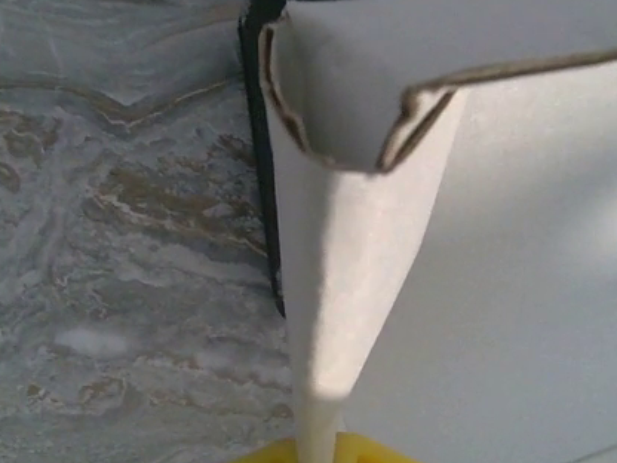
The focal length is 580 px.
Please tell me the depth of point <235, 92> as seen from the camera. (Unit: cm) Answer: 36.6 centimetres.
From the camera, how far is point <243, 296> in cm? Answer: 31.1 centimetres.
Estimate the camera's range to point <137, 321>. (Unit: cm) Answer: 29.0 centimetres.
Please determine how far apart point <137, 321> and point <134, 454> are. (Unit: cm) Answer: 6.4 centimetres.
